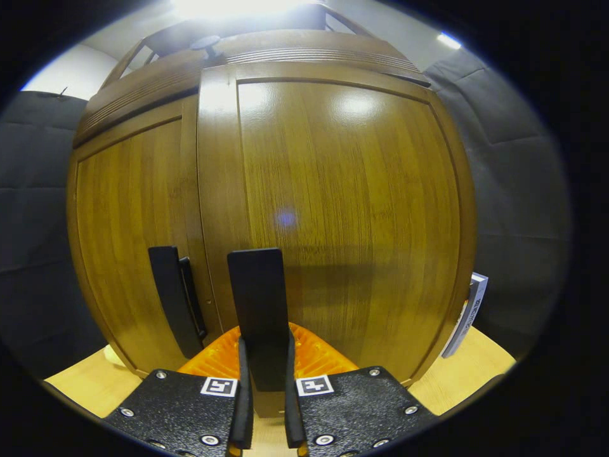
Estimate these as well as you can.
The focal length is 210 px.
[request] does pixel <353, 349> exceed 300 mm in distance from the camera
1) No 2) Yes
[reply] 1
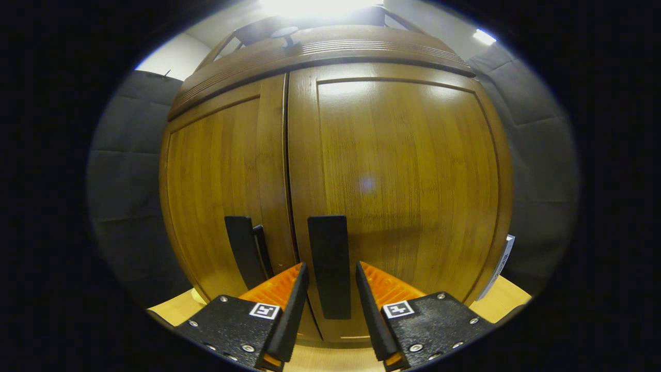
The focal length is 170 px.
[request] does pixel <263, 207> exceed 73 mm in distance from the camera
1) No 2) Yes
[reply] 2
